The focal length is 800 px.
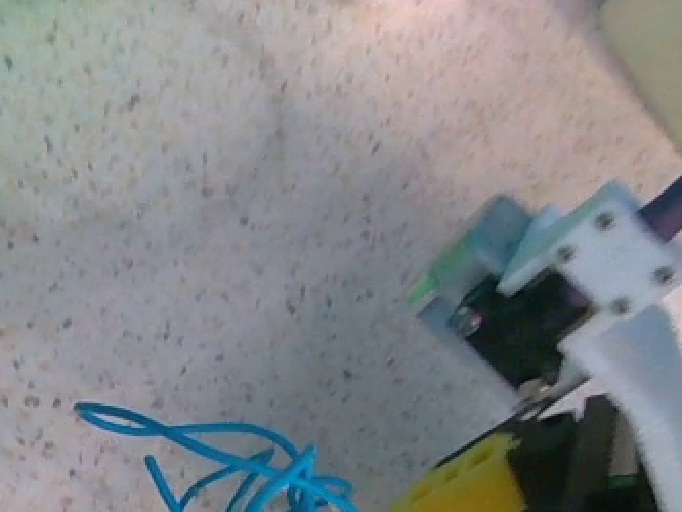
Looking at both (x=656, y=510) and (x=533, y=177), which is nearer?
(x=656, y=510)

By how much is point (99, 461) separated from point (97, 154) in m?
0.109

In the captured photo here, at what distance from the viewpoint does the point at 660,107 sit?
0.431 meters

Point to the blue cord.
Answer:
(230, 488)

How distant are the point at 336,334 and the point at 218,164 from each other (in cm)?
7.8

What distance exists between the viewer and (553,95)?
40.6 cm

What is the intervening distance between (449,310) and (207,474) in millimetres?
119

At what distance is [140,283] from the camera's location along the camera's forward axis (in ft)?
0.874

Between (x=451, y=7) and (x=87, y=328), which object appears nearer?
(x=87, y=328)

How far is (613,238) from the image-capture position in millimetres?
155

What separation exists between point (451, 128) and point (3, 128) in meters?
0.192

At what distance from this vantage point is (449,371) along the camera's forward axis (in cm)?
31.1

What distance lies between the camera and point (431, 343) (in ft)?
1.024

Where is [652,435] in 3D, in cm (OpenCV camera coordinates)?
(5.8, 3.4, 15.8)

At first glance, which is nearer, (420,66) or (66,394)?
(66,394)

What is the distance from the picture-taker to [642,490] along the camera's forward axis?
182mm

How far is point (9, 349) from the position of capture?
0.237 m

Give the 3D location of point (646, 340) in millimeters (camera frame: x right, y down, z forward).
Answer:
(59, 17, 165)
